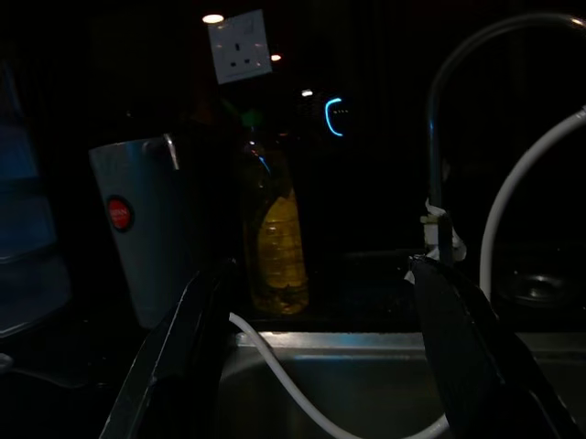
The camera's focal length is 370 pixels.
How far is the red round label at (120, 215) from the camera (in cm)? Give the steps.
Real span ≈ 4.2 cm
Edges: (116, 197), (125, 231)
Span in pixels = √((125 - 116)² + (231 - 197)²) = 35 px
Distance = focal length × real span / span in pixels = 370 × 4.2 / 35 = 44.4 cm
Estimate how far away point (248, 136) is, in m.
0.46
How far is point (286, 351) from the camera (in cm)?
44.1
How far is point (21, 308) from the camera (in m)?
0.51
